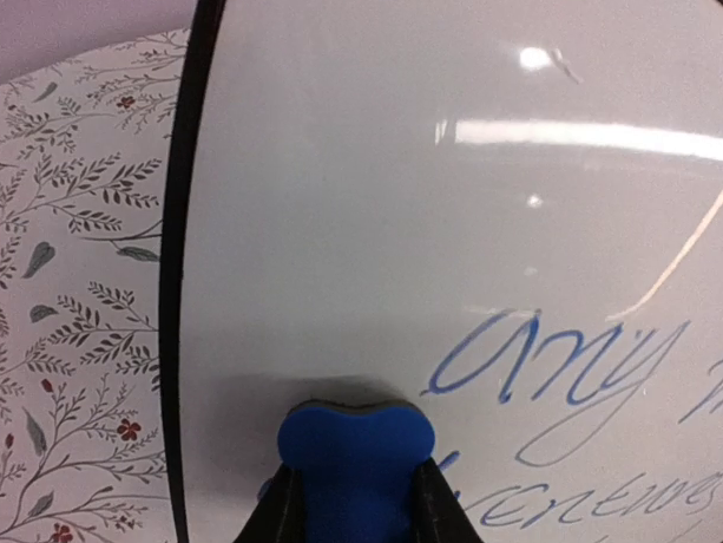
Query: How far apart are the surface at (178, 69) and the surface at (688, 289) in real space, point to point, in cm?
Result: 36.6 cm
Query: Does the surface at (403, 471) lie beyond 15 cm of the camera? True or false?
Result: false
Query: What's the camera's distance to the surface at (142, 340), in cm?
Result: 21.8 cm
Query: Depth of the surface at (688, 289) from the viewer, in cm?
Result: 8.9 cm
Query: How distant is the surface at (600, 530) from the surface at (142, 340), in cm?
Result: 26.9 cm
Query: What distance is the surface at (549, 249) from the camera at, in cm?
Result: 8.5 cm
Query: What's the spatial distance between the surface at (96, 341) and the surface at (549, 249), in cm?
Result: 24.7 cm
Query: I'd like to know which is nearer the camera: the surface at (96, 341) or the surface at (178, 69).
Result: the surface at (96, 341)
